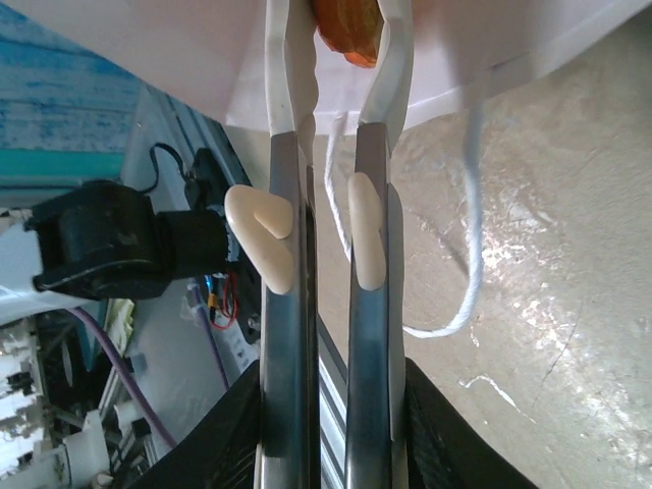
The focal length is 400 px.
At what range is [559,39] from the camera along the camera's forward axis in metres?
0.162

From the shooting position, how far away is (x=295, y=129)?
9.6 centimetres

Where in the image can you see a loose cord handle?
[476, 203]

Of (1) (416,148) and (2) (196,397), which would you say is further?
(2) (196,397)

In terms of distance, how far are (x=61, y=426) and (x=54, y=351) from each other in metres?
0.548

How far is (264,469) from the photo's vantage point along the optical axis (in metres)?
0.074

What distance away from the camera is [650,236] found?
0.146 m

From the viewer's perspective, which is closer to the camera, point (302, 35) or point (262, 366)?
point (262, 366)

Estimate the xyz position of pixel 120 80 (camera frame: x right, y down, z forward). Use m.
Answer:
(-0.280, -0.220, 0.539)

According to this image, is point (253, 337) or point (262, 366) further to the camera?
point (253, 337)

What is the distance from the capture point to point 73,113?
1.788 ft

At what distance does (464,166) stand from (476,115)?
0.025 meters

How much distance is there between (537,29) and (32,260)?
1.074 feet

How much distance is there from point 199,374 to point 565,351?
42.1cm

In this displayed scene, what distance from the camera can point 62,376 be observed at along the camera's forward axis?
2.916m

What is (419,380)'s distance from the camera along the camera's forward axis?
0.078m

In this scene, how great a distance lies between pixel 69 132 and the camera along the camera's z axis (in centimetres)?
56.5

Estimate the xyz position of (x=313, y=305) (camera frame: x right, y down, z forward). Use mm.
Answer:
(-3, 13, 85)
